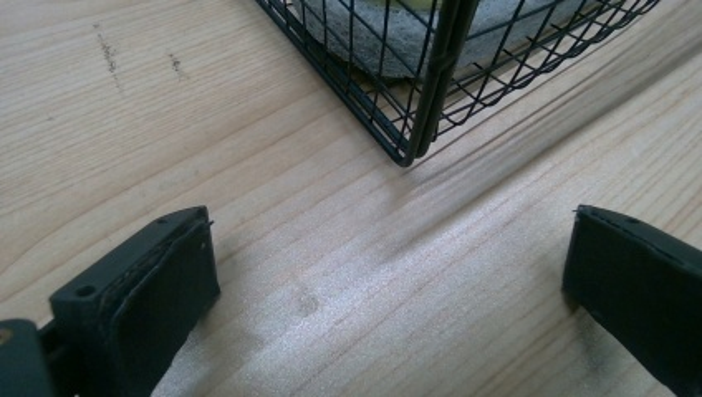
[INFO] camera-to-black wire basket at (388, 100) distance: 12 cm
